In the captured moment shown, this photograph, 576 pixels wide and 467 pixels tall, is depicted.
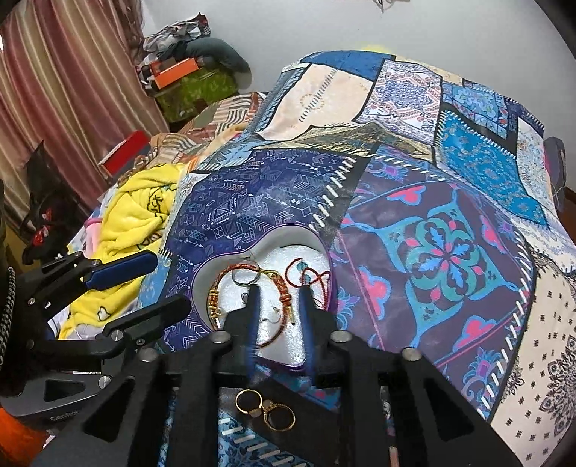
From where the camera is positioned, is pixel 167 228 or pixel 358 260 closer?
pixel 358 260

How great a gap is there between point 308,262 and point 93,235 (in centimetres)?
65.8

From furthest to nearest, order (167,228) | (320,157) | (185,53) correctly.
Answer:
(185,53), (167,228), (320,157)

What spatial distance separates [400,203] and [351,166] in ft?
0.204

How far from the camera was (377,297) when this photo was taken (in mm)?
155

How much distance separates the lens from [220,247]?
21.0 cm

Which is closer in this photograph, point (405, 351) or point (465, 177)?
point (405, 351)

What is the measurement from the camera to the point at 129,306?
1.143 feet

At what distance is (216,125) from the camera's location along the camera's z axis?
2.796ft

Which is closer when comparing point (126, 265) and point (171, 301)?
point (171, 301)

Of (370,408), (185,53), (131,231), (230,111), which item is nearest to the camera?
(370,408)

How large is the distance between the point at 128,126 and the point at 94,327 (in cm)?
157.9

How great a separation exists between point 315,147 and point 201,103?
42.93 inches

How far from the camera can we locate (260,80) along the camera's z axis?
1382 mm

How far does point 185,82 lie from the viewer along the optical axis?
1105 millimetres

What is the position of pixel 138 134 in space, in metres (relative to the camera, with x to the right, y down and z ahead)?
(-0.753, -0.507, 0.922)

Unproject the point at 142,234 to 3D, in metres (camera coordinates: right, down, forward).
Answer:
(-0.276, 0.002, 0.379)

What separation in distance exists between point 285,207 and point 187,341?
14.3 centimetres

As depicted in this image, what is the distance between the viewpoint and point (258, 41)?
1.101 metres

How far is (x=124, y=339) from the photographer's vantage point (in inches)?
3.21

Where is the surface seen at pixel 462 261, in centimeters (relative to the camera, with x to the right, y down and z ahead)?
(13.5, 2.1, 14.2)

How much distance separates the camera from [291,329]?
0.137m

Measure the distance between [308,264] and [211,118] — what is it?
3.252 feet
